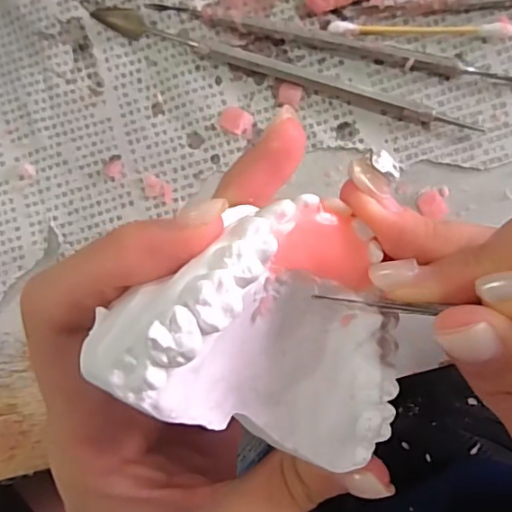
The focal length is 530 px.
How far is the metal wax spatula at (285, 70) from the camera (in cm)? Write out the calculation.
Endpoints: (99, 8), (465, 130)
True span ≈ 15.8 cm
Apparent span = √((465 - 99)² + (130 - 8)²) = 386 px
Depth = focal length · true span / apparent span = 530 · 15.8 / 386 = 21.7 cm
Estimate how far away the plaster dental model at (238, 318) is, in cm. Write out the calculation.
Endpoints: (81, 346), (394, 346)
True span ≈ 6.9 cm
Apparent span = 394 - 81 = 313 px
Depth = focal length · true span / apparent span = 530 · 6.9 / 313 = 11.7 cm
